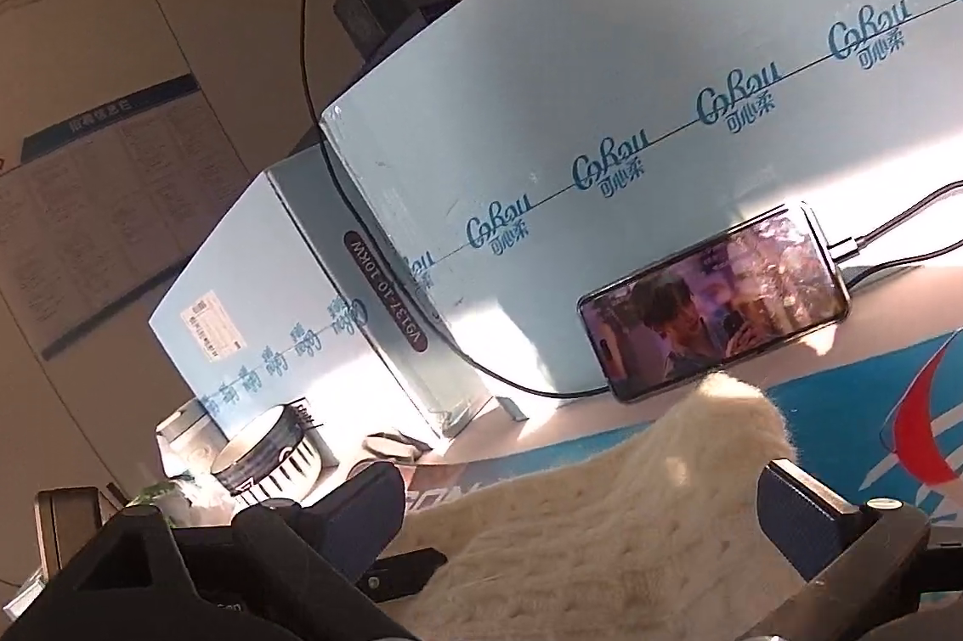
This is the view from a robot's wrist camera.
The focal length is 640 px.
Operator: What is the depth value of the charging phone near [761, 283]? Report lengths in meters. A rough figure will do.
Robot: The camera is 0.36 m from the charging phone near [761, 283].
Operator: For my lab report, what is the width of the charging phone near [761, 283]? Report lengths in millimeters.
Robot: About 74 mm.
